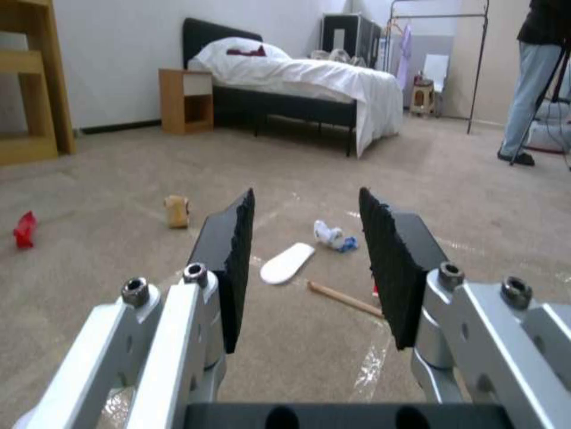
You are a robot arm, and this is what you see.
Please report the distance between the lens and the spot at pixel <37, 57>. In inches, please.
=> I'd say 68.6 in.
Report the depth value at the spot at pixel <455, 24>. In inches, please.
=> The spot at pixel <455, 24> sits about 198.9 in away.
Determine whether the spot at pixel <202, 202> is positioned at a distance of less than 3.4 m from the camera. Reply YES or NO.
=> YES
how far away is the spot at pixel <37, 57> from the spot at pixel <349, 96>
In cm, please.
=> About 209.6 cm apart.
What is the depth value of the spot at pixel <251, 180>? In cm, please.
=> I'd say 176.0 cm.
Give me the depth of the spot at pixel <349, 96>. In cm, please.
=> 231.9 cm, roughly.
